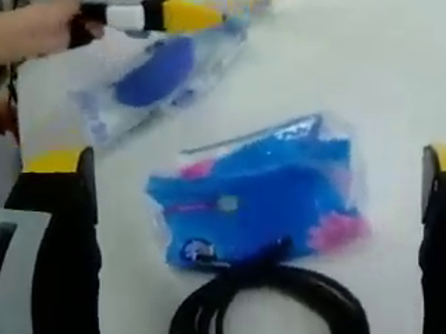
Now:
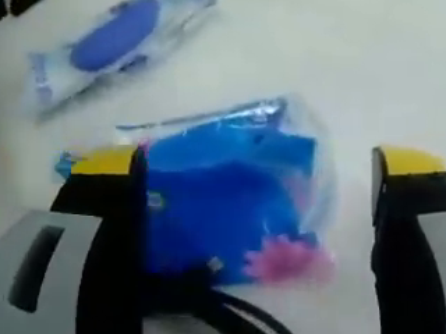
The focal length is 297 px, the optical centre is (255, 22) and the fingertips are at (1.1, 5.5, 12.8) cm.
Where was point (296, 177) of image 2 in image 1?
[338, 169]
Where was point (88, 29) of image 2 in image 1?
[128, 69]
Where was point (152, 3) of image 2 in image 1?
[187, 42]
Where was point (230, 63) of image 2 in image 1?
[269, 89]
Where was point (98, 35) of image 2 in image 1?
[140, 74]
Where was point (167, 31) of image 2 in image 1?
[209, 67]
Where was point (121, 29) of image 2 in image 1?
[163, 68]
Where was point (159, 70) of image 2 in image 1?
[207, 101]
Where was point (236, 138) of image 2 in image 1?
[284, 147]
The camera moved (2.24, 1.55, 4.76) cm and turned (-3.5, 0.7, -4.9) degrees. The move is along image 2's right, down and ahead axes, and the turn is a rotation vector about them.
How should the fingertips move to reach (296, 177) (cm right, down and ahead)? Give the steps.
Match in image 1: (338, 169)
Lens distortion: too large to triangulate
Estimated depth: about 11.0 cm
Right of the camera: about 1.7 cm
Down from the camera: about 6.4 cm
From the fingertips = (right, down, depth) - fingertips = (1.7, 6.4, 11.0) - (1.1, 5.5, 12.8) = (0.6, 0.9, -1.8) cm
Is that point where the fingertips would close? yes
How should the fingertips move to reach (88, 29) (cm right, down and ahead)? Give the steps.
Match in image 1: (128, 69)
Lens distortion: too large to triangulate
Estimated depth: about 29.1 cm
Right of the camera: about -18.4 cm
Down from the camera: about 0.8 cm
From the fingertips = (right, down, depth) - fingertips = (-18.4, 0.8, 29.1) - (1.1, 5.5, 12.8) = (-19.5, -4.7, 16.3) cm
Is that point where the fingertips would close? no
